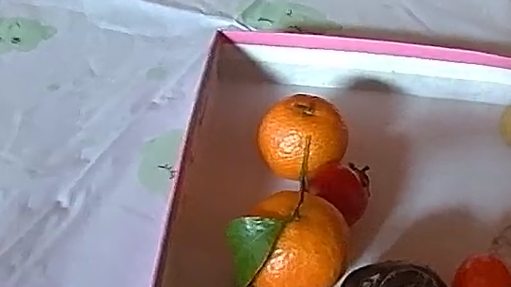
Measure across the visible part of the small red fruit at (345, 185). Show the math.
Physical size ~ 2.4 cm
Endpoints: (323, 166), (367, 205)
Size in pixels = sqrt((367 - 323)**2 + (205 - 166)**2) = 59 px
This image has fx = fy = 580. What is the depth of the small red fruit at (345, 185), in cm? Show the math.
Depth = focal length * physical size / size in pixels = 580 * 2.4 / 59 = 23.6 cm
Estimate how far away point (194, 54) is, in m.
0.337
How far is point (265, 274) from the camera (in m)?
0.199
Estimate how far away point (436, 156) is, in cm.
28.2
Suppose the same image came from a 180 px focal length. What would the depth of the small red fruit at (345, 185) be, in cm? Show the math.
Depth = focal length * physical size / size in pixels = 180 * 2.4 / 59 = 7.3 cm
